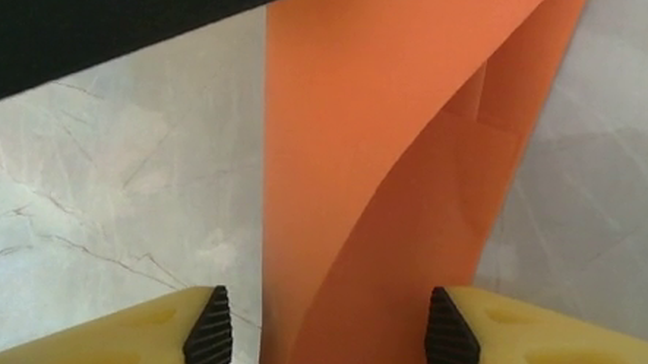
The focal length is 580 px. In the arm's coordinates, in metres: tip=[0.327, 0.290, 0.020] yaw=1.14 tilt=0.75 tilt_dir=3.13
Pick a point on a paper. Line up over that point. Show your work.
Paper: pixel (410, 67)
Going straight down, the gripper lands at: (332, 315)
Error right in the image ≈ 0.015 m
Error up in the image ≈ 0.039 m
Image right, in the arm's axes = (cos(yaw), sin(yaw)) = (cos(1.14), sin(1.14)) = (0.418, 0.909)
Image up, in the arm's axes = (-sin(yaw), cos(yaw)) = (-0.909, 0.418)
Move = error right × image right + error up × image up = 0.015 × (0.418, 0.909) + 0.039 × (-0.909, 0.418) = (-0.029, 0.030) m
Target = tip + move = (0.327, 0.290) + (-0.029, 0.030) = (0.298, 0.320) m
Length of the move = √((-0.029)² + 0.030²) = 0.042 m
Lined up to begin with (within 0.02 m)? 0.042 ≥ 0.02, so no
